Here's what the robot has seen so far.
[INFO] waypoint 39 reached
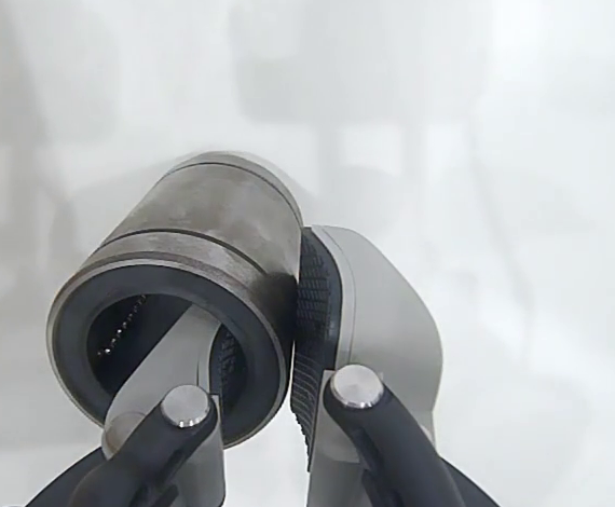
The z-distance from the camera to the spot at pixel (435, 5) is 6.0 in.
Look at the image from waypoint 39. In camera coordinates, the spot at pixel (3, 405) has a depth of 8.0 in.
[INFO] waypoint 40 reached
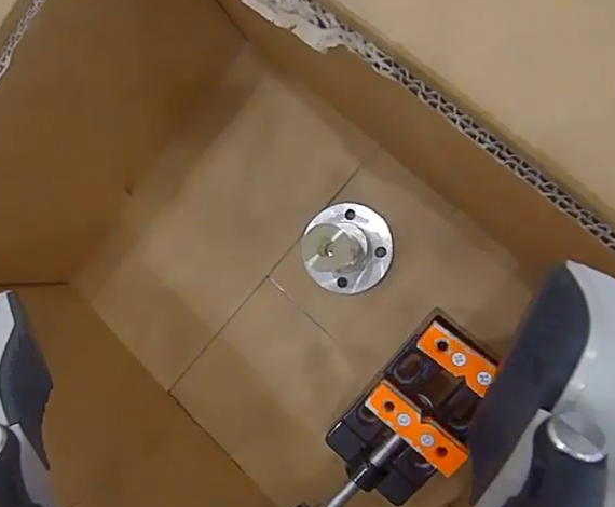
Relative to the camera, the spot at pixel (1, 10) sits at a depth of 7.9 in.
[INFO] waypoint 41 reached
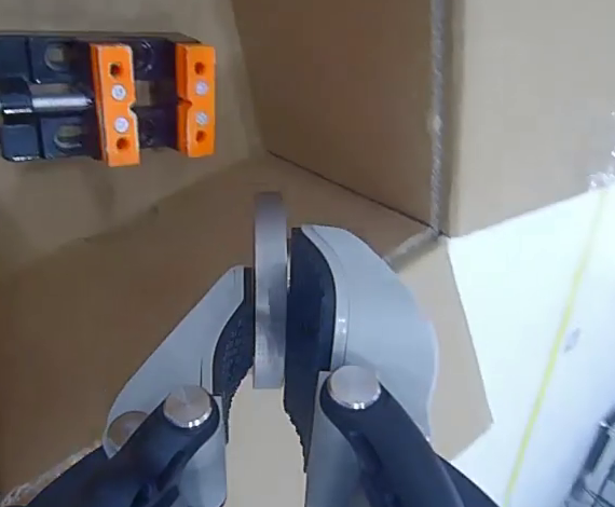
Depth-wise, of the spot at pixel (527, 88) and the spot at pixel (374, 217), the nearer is the spot at pixel (527, 88).
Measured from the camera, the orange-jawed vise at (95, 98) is 9.5 in away.
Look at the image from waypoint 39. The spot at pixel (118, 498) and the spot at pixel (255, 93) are 4.7 in apart.
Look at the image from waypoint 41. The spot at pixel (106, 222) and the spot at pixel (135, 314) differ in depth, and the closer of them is the spot at pixel (135, 314).
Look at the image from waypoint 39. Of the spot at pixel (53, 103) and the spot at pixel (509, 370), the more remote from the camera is the spot at pixel (509, 370).
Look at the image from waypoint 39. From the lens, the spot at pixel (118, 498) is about 2.8 in away.
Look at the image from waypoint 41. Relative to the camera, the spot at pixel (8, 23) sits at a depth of 9.5 in.
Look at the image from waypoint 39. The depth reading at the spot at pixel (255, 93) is 6.2 in.
